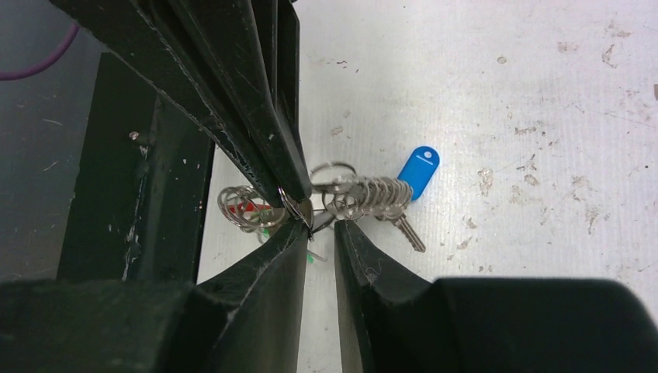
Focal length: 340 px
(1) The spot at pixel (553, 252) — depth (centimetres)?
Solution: 23.8 centimetres
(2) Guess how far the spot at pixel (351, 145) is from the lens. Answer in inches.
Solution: 11.0 inches
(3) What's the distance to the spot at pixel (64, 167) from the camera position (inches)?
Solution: 12.7 inches
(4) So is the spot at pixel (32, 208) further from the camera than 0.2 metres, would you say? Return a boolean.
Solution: true
